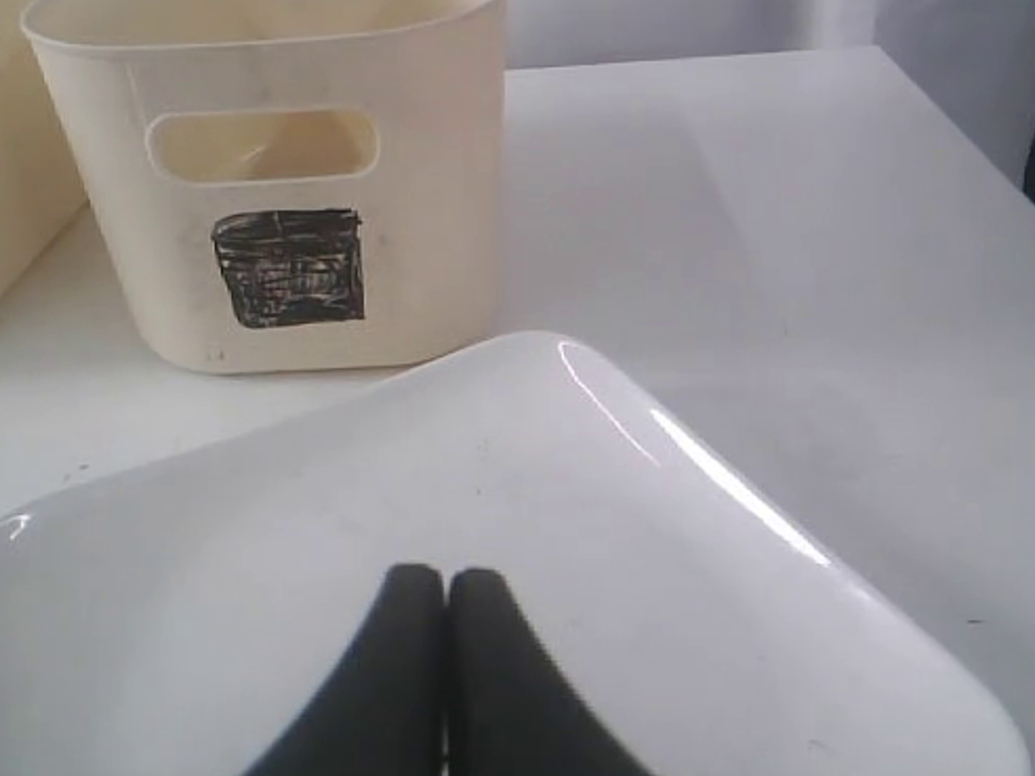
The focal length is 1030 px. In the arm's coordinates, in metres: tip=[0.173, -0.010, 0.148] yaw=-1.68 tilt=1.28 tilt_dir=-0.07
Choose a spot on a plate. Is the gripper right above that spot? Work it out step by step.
Plate: at (190, 594)
Spot straight below the gripper: below the picture
Offset right in the picture ~ -0.093 m
Offset up in the picture ~ 0.142 m
Picture right, in the arm's axes = (cos(yaw), sin(yaw)) = (cos(-1.68), sin(-1.68)) = (-0.109, -0.994)
Picture up, in the arm's axes = (-sin(yaw), cos(yaw)) = (0.994, -0.109)
Move = offset right * picture right + offset up * picture up = -0.093 * (-0.109, -0.994) + 0.142 * (0.994, -0.109) = (0.151, 0.077) m
Goal = tip + move = (0.173, -0.010) + (0.151, 0.077) = (0.324, 0.067) m
Distance to move = sqrt(0.151**2 + 0.077**2) = 0.169 m
Lined up (within 0.02 m)? 0.169 >= 0.02, so no
